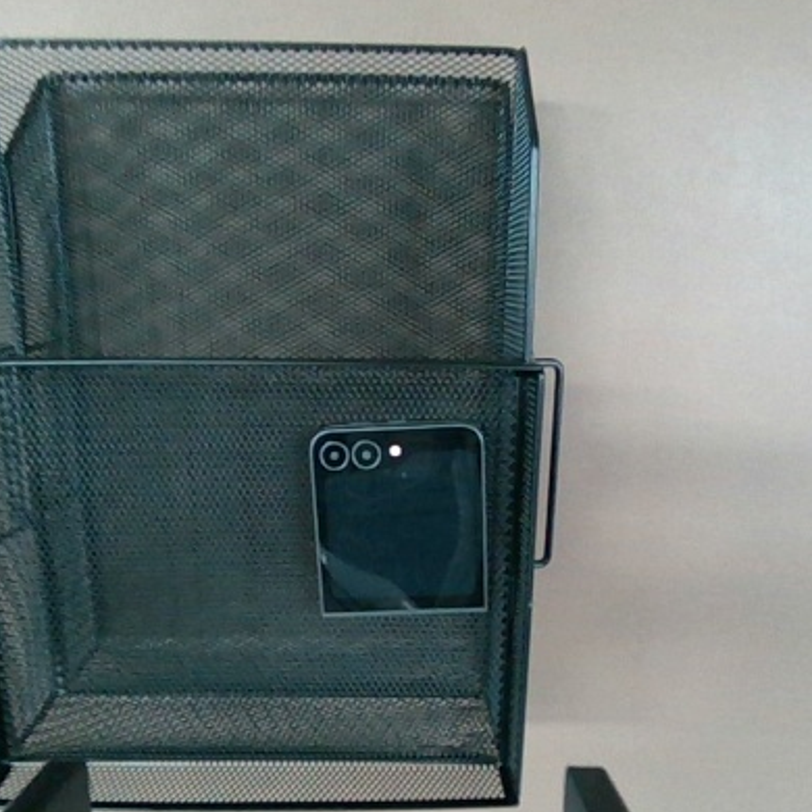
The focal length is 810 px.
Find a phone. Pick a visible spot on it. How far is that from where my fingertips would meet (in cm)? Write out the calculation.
Where the fingertips would meet: at (335, 785), depth ≈ 16.4 cm
Phone: at (398, 488), depth ≈ 33.4 cm
Forward = object depth - fingertip depth = 33.4 - 16.4 = 17.0 cm
Right of the fingertips ≈ 1.5 cm
Down from the fingertips ≈ -6.2 cm
Distance = √(forward² + right² + down²) = √(17.0² + 1.5² + (-6.2)²) = 18.2 cm
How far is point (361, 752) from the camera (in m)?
0.390
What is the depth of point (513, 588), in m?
0.358
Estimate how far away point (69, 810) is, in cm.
14.2
